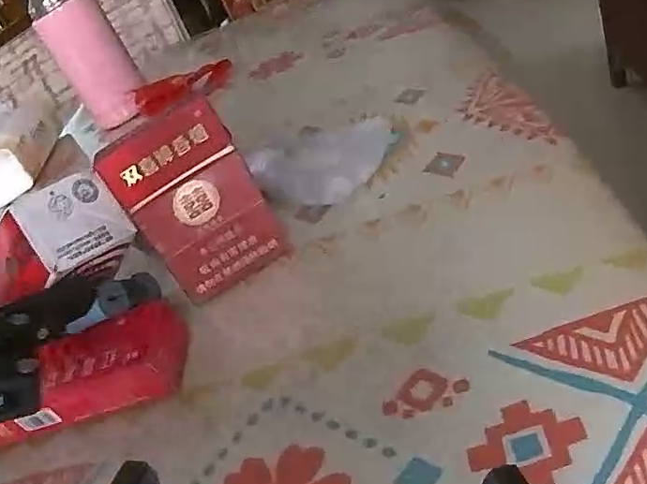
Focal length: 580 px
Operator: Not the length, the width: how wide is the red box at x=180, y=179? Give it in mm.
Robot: 54 mm
